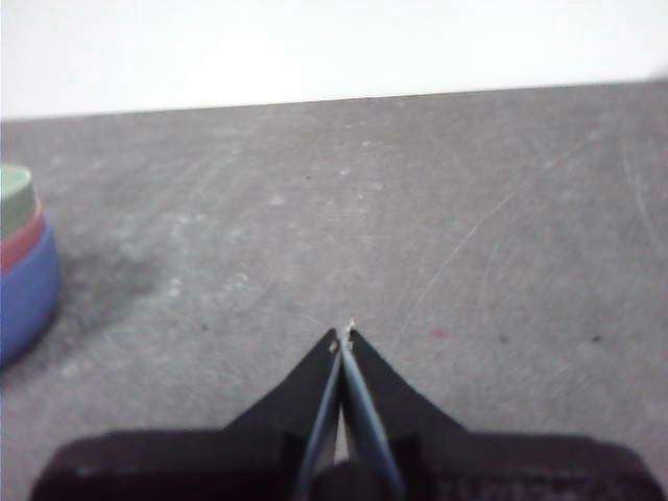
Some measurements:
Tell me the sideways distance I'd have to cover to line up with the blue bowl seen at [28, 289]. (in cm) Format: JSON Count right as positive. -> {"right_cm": -18.8}
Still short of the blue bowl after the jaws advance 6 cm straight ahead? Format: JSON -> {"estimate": true}
